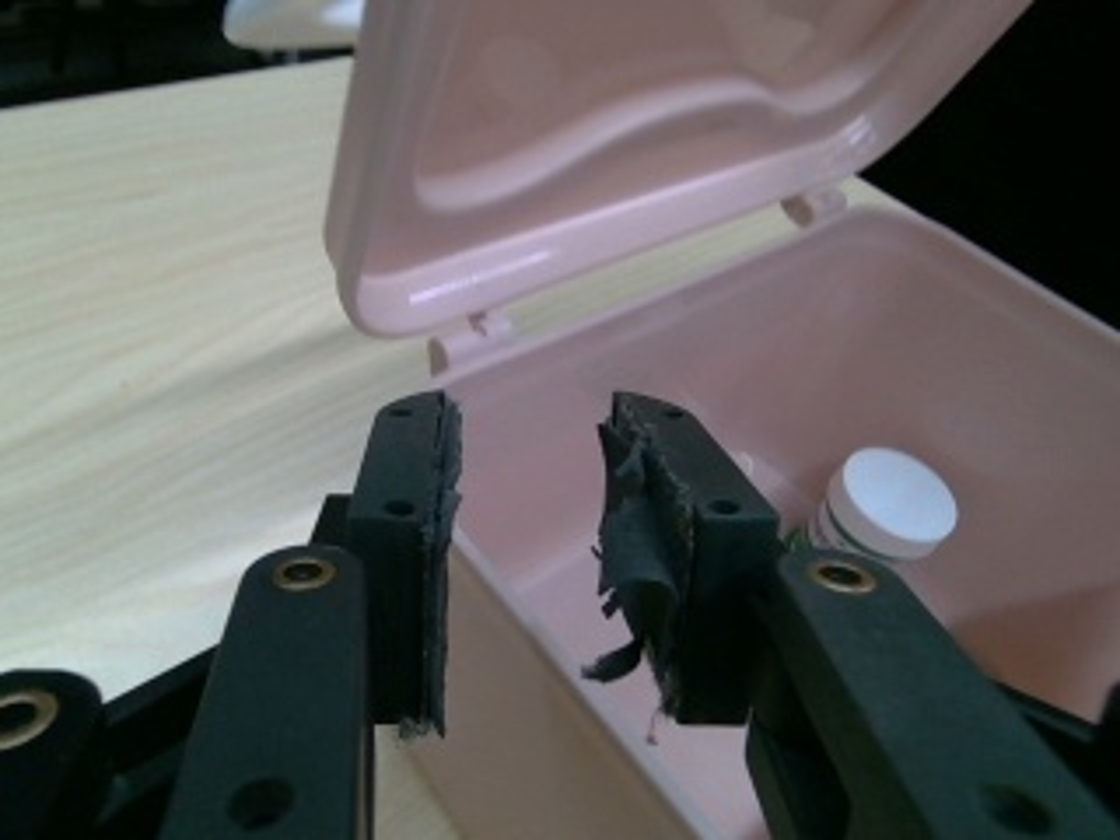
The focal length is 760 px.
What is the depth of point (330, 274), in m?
0.389
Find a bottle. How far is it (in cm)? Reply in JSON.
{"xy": [883, 516], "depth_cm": 25.9}
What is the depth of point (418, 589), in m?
0.075
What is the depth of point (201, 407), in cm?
31.6
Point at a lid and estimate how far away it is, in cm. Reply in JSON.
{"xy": [572, 131], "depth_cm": 18.2}
